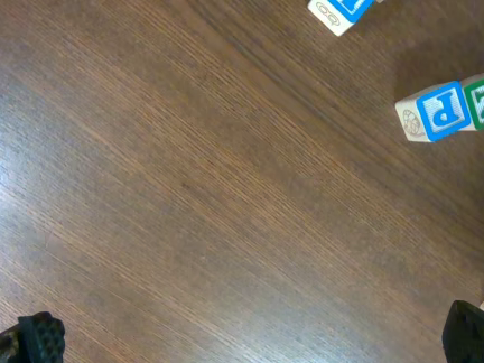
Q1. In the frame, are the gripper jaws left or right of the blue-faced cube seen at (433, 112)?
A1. Left.

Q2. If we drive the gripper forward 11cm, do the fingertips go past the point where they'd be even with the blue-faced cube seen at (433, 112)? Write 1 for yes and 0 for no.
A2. 0

